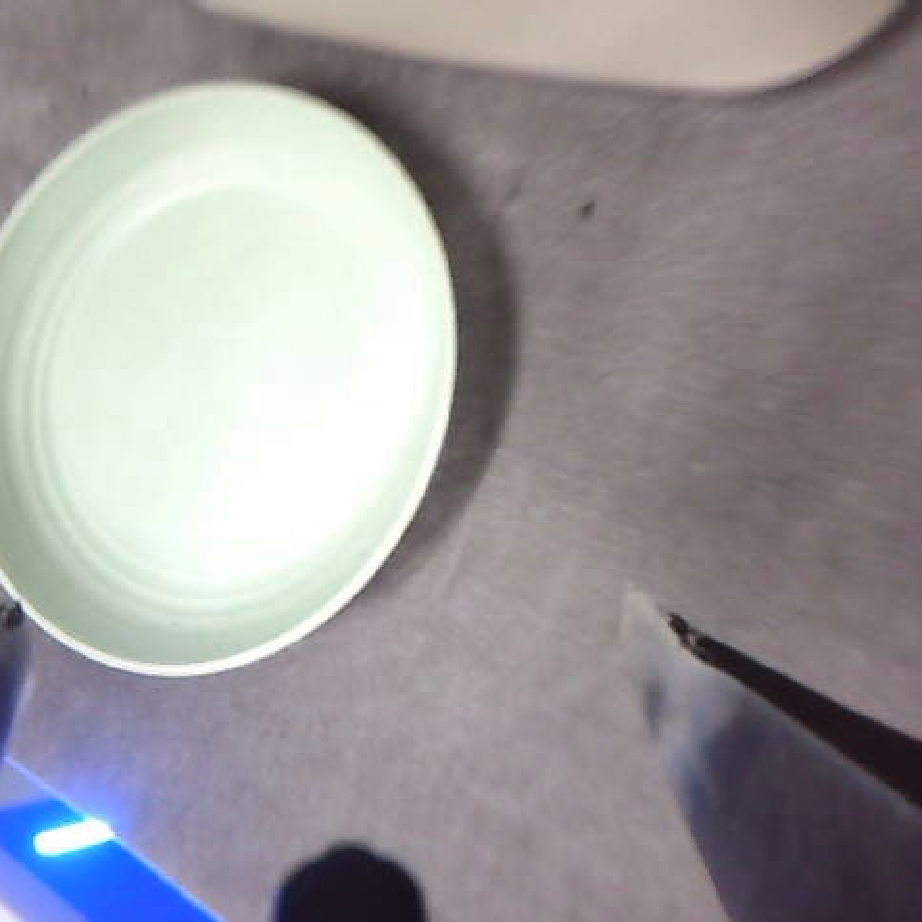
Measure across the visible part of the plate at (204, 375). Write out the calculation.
True size ~ 19.9 cm
Opposite edges: (202, 85), (202, 673)
Size in the image = 673 - 85 = 588 px
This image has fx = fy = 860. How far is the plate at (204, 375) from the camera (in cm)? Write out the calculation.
Depth = focal length * true size / size in the image = 860 * 19.9 / 588 = 29.1 cm
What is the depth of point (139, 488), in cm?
31.6
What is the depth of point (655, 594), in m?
0.244
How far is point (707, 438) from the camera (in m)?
0.243
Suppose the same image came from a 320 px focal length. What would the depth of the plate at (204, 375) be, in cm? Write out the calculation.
Depth = focal length * true size / size in the image = 320 * 19.9 / 588 = 10.8 cm
